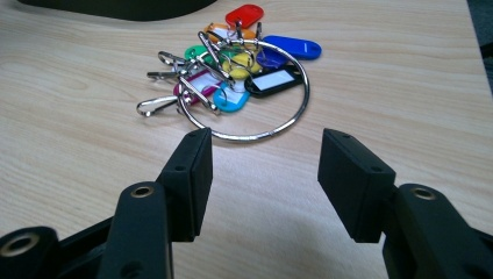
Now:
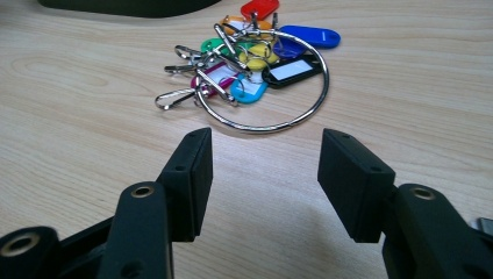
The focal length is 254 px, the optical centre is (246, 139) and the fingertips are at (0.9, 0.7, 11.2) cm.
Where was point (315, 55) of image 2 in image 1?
[296, 66]
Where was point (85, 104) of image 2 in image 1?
[63, 107]
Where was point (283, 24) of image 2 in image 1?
[266, 34]
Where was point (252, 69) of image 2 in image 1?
[235, 78]
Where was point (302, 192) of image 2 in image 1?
[281, 202]
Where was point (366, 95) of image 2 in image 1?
[344, 107]
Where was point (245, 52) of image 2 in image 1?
[229, 61]
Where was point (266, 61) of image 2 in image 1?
[249, 70]
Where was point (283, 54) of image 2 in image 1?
[265, 63]
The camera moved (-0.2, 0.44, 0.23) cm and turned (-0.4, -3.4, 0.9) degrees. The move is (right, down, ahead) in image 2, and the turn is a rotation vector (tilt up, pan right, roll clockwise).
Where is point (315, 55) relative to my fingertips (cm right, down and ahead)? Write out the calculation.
Same point in image 1: (296, 66)
Lens distortion: small
With the camera's turn undone = (296, 66) rotated by (0.4, 3.4, -0.9) degrees = (311, 62)
Shift in y = 62 - 55 = 7 px, too small to triangulate
Depth: about 17.7 cm
Right of the camera = (x - centre x) * depth / focal length = (315 - 246) * 17.7 / 254 = 4.8 cm
Down from the camera = (y - centre y) * depth / focal length = (55 - 139) * 17.7 / 254 = -5.9 cm
From the fingertips = (right, down, depth) - fingertips = (4.8, -5.9, 17.7) - (0.9, 0.7, 11.2) = (3.9, -6.6, 6.5) cm
If I closed now, would that point be between the fingertips? no
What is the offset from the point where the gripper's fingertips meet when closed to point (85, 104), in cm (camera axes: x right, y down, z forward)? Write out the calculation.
Same point in image 1: (63, 107)
Lens distortion: small
With the camera's turn undone = (63, 107) rotated by (0.4, 3.4, -0.9) degrees = (84, 109)
Shift in y = 109 - 104 = 5 px, too small to triangulate
Depth: about 18.9 cm
Right of the camera: about -12.1 cm
Down from the camera: about -2.7 cm
From the fingertips = (right, down, depth) - fingertips = (-12.1, -2.7, 18.9) - (0.9, 0.7, 11.2) = (-13.0, -3.4, 7.7) cm
If I closed now, would that point be between the fingertips? no
